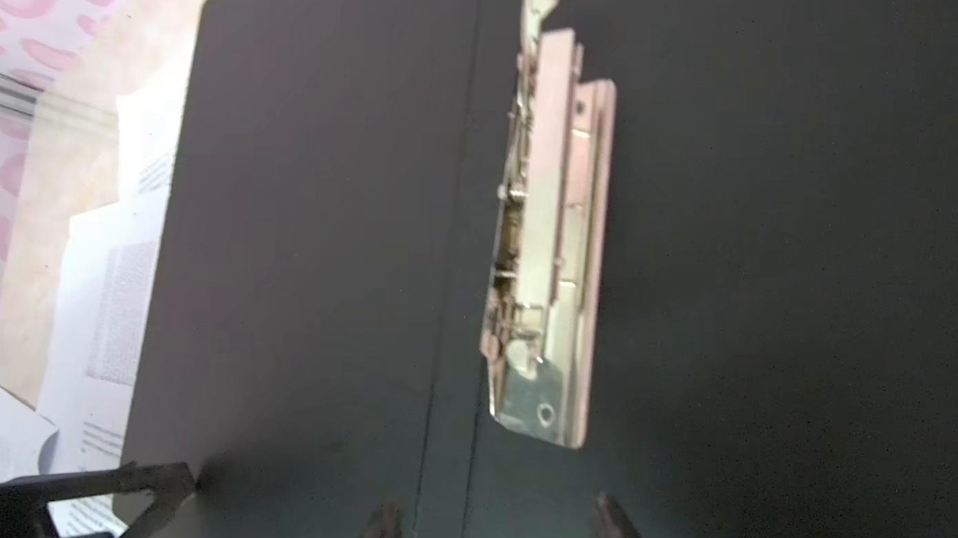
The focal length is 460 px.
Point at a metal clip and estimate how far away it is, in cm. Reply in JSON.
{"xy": [539, 326], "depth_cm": 13.6}
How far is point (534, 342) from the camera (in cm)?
13.7
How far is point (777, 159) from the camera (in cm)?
11.1
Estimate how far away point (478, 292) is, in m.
0.153
